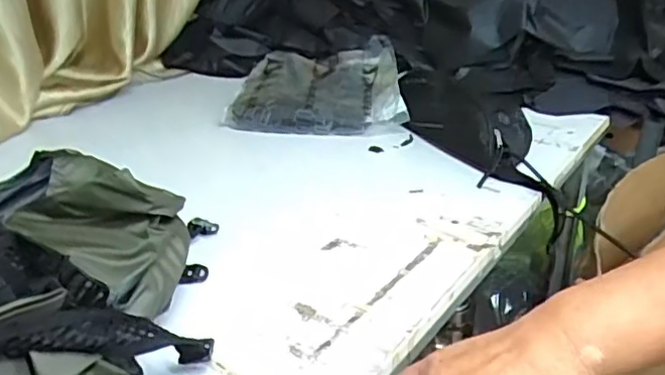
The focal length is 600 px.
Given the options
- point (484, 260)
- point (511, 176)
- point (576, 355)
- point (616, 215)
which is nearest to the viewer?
point (576, 355)

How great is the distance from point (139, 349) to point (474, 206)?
44.9 cm

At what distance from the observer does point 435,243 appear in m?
0.67

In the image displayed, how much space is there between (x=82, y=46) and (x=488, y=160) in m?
0.71

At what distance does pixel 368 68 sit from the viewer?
3.373 feet

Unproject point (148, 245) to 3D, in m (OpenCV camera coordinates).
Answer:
(-0.154, 0.048, 0.501)

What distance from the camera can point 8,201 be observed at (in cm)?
52.2

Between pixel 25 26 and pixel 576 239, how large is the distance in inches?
37.68

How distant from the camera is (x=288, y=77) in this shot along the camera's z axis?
37.91 inches

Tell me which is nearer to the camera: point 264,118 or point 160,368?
point 160,368

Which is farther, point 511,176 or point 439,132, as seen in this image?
point 439,132

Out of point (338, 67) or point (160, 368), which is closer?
point (160, 368)

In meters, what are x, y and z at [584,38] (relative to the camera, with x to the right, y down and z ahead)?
(0.514, -0.303, 1.219)

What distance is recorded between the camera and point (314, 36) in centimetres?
118.2

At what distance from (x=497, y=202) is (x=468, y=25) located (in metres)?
0.55

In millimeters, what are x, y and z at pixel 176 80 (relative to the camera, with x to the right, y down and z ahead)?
(-289, -199, 1110)

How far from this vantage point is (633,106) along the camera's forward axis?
1033 millimetres

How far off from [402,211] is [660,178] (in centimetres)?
72.5

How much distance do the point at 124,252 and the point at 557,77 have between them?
880 mm

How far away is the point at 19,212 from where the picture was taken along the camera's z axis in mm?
504

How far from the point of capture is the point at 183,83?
3.623ft

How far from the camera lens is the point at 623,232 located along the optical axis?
1.18 metres

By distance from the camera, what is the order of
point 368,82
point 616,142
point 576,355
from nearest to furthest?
point 576,355 < point 368,82 < point 616,142
